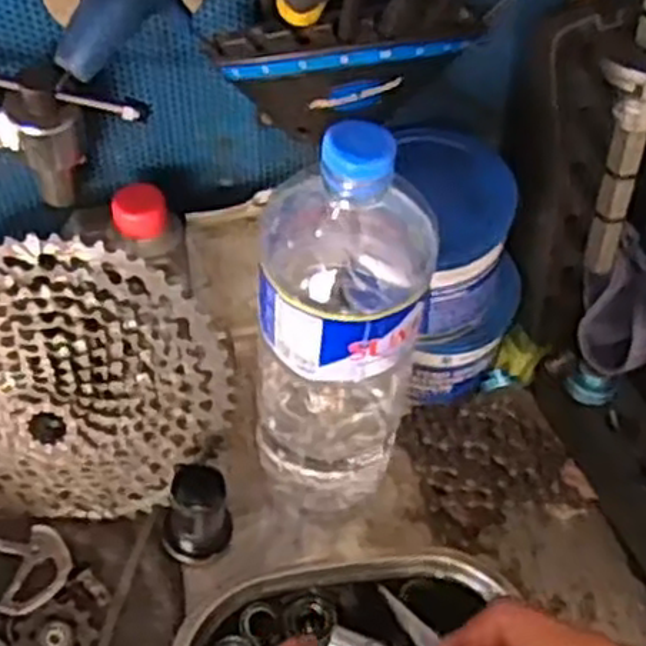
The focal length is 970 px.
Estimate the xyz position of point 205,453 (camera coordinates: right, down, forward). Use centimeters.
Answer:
(-7.3, 8.1, 60.4)

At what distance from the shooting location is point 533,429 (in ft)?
2.236

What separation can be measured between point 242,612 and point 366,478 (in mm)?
119

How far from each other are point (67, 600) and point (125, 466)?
0.088 meters

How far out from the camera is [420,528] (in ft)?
2.121

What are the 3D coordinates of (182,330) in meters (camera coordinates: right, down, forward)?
(-0.083, 0.005, 0.572)

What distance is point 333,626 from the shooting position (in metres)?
0.588

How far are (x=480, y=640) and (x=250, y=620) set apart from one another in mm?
206

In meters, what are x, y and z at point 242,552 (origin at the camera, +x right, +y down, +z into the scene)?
(-0.054, 0.153, 0.649)

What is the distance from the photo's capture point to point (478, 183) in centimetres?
57.0

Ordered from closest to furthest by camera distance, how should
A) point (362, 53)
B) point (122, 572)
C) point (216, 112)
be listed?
point (362, 53) → point (216, 112) → point (122, 572)

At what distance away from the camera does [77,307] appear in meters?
0.554

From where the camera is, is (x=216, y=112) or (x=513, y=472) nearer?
(x=216, y=112)

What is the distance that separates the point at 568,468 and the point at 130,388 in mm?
306

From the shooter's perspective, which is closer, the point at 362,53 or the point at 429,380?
the point at 362,53

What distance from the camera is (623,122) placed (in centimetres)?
55.1

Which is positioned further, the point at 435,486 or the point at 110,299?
the point at 435,486

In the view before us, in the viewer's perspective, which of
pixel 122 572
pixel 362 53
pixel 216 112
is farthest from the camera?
pixel 122 572

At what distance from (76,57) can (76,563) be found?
338 mm

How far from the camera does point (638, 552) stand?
62.2 cm

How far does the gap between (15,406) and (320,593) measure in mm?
217

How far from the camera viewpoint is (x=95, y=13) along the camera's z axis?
16.10 inches

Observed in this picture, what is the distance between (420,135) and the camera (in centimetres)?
57.6
